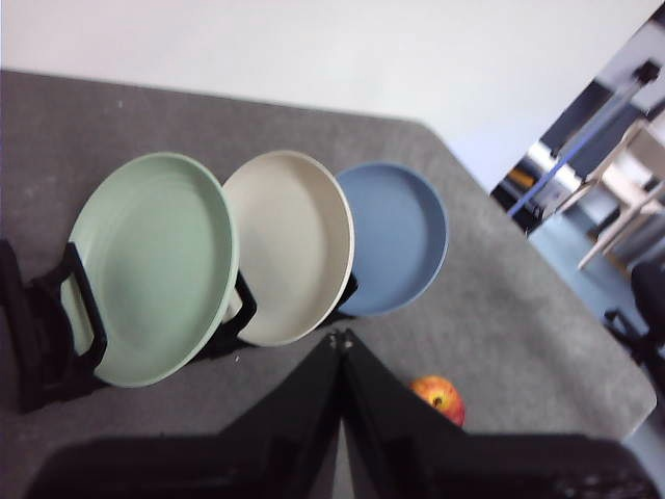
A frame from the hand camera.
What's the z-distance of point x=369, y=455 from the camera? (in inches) ~3.3 inches
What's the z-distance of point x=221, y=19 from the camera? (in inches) ~28.0 inches
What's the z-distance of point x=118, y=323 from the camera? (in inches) ~16.6 inches
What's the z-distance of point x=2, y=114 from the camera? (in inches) ~22.4 inches
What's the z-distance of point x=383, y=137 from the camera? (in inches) ~39.6 inches
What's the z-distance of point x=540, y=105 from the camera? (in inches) ~53.6 inches
